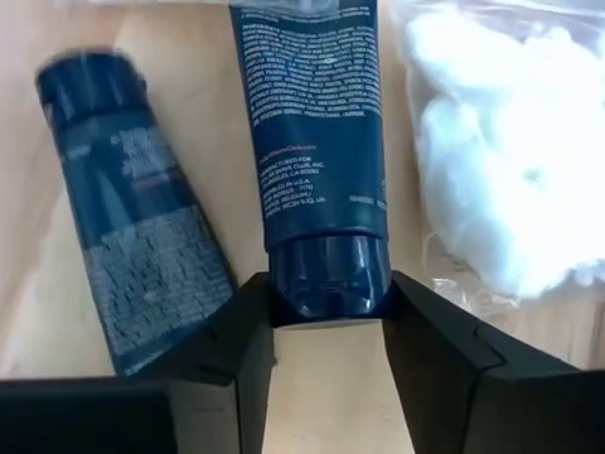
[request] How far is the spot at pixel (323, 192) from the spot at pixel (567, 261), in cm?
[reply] 6.9 cm
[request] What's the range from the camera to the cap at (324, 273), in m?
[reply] 0.086 m
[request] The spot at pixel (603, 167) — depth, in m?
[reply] 0.115 m
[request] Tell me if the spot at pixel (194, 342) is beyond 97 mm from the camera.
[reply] nope
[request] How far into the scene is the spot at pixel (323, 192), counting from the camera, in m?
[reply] 0.089 m
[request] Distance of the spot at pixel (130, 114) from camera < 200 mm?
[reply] yep
